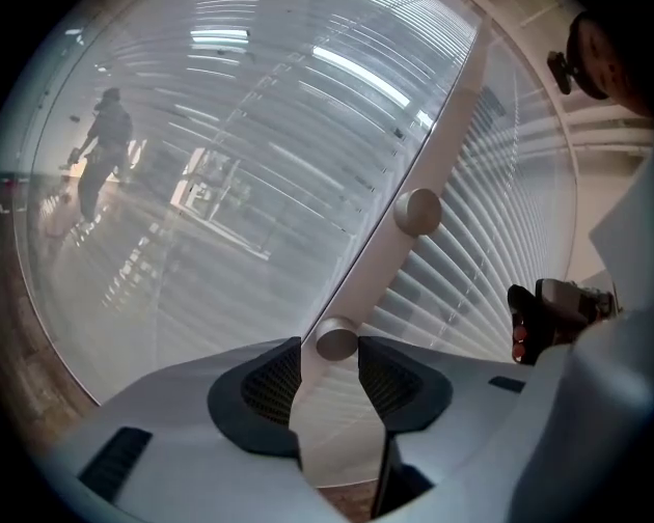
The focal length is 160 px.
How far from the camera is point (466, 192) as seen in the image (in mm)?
131

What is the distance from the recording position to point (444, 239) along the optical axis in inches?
5.57

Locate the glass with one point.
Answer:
[203, 153]

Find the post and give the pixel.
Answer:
(454, 121)

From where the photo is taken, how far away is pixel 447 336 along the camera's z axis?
170 millimetres

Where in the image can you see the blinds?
(496, 246)

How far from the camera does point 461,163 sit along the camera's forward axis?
122 millimetres

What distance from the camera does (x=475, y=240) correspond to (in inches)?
5.77
